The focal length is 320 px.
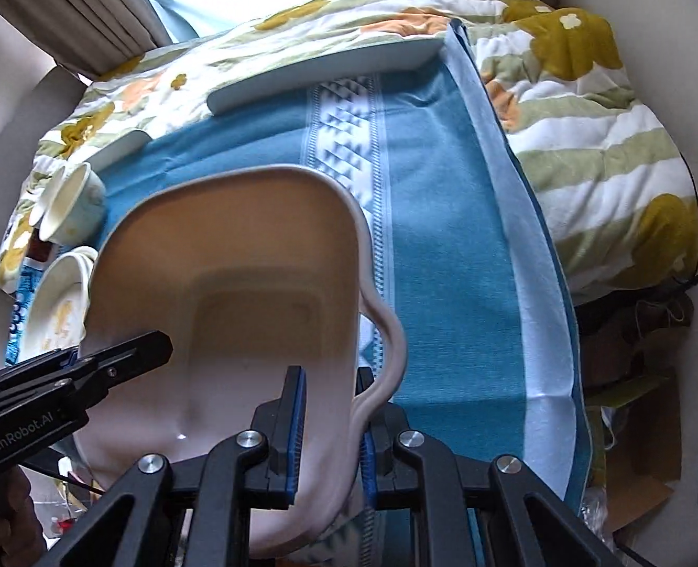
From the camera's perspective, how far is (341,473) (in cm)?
7.7

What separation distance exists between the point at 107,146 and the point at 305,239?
40.8cm

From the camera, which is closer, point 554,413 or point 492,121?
point 554,413

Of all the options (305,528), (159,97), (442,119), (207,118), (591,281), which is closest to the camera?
(305,528)

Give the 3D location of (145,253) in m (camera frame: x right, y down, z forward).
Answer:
(-0.102, -0.016, 0.139)

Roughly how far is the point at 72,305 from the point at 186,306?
0.191m

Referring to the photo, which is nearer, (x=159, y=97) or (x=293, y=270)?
(x=293, y=270)

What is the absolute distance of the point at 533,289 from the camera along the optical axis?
5.63 inches

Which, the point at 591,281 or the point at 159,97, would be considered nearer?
the point at 591,281

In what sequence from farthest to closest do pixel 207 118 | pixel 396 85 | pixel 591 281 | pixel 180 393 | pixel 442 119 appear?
pixel 591 281
pixel 207 118
pixel 396 85
pixel 442 119
pixel 180 393

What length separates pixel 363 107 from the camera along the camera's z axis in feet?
0.814

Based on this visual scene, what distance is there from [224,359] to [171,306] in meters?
0.043

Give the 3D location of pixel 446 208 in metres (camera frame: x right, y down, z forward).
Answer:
(0.060, -0.046, 0.189)

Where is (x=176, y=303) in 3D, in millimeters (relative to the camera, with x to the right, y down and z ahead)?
(-95, 10, 160)

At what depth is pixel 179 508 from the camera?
5.6cm

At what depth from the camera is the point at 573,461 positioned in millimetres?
99

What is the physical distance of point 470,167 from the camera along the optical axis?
19.5 centimetres

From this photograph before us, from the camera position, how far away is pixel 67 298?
0.774 feet

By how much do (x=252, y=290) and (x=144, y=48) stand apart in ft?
5.167

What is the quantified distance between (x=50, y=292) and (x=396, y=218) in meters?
0.355

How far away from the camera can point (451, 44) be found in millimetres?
198

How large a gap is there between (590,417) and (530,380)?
614 millimetres

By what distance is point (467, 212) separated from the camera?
18.4 cm
